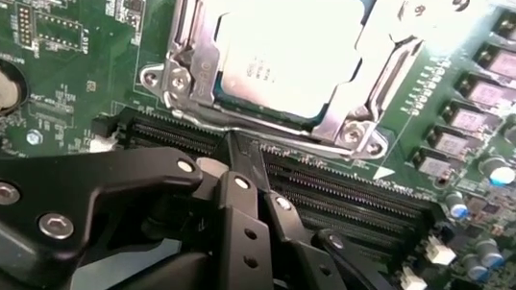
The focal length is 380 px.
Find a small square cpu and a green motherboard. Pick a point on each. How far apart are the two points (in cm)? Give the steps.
Small square cpu: at (300, 47), depth ≈ 13.0 cm
Green motherboard: at (36, 13), depth ≈ 15.0 cm
Difference across the image ≈ 10.2 cm
Depth difference = 15.0 - 13.0 = 2.0 cm
Distance = √(difference across the image² + depth difference²) = √(10.2² + 2.0²) = 10.4 cm
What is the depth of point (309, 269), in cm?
9.3
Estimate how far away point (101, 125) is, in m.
0.152
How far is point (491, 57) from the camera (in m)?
0.123
